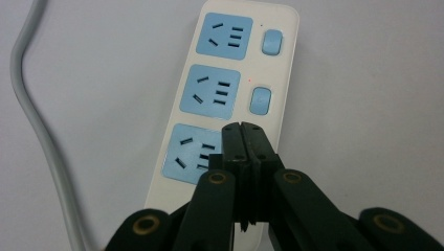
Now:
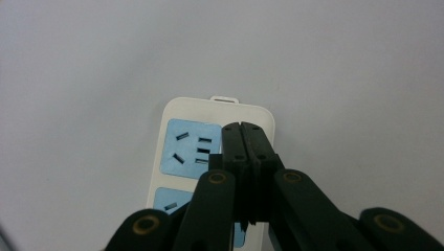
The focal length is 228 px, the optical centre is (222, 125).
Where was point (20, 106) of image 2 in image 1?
[70, 17]
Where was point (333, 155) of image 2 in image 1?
[349, 66]
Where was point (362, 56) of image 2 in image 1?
out of view
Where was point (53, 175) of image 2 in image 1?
[93, 73]
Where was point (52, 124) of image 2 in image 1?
[97, 33]
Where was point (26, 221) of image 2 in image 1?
[64, 110]
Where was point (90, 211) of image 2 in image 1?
[122, 104]
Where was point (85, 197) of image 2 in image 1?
[119, 92]
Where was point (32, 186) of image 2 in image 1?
[73, 82]
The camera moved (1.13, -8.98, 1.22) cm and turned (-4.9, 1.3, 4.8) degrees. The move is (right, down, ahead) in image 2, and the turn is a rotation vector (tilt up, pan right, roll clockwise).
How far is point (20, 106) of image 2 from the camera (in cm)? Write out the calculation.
In image 1: (70, 17)
Lens distortion: small
Without the rotation = (70, 17) rotated by (4.9, -1.3, -4.8) degrees = (46, 4)
Disparity in y = 4 - 106 = -102 px
Pixels from centre = 4 - 125 = -121 px
Depth = (focal length * move down - pixels from centre * move ahead) / disparity = (228 * (-8.98) - (-121) * 1.22) / (-102) = (-2047.44 - (-147.62)) / (-102) = -1899.82 / (-102) = 18.6 cm
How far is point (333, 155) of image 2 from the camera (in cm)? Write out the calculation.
In image 1: (349, 66)
Lens distortion: small
Without the rotation = (349, 66) rotated by (4.9, -1.3, -4.8) degrees = (340, 35)
Disparity in y = 35 - 155 = -120 px
Pixels from centre = 35 - 125 = -90 px
Depth = (focal length * move down - pixels from centre * move ahead) / disparity = (228 * (-8.98) - (-90) * 1.22) / (-120) = (-2047.44 - (-109.8)) / (-120) = -1937.64 / (-120) = 16.1 cm
